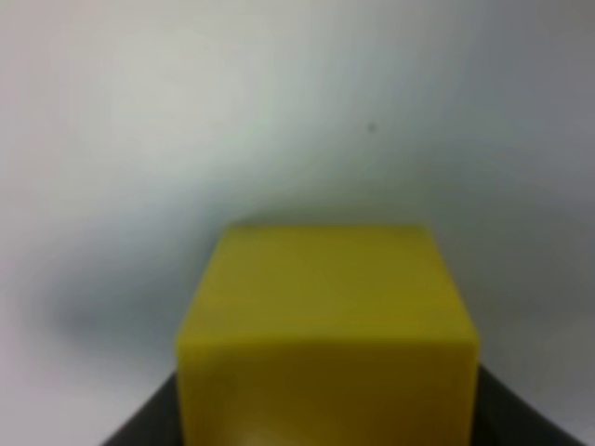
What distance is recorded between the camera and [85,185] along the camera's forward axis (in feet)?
0.346

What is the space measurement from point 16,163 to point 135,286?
0.104 ft

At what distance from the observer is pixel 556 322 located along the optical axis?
0.358 ft

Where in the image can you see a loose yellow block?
(325,315)

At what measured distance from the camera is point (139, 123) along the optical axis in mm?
101

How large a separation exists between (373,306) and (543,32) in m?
0.052

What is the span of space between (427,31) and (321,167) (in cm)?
2.9

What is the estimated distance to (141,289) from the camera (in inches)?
4.41

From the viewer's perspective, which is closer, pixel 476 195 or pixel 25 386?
pixel 476 195

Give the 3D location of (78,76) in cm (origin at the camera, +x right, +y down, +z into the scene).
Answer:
(-3.8, -2.6, 9.9)

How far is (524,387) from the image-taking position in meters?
0.115

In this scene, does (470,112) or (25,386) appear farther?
(25,386)

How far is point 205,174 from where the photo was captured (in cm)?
10.3

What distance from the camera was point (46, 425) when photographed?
92mm

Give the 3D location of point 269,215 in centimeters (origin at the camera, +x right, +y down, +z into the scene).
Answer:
(-0.5, -0.2, 10.6)

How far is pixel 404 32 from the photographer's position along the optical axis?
0.093 meters
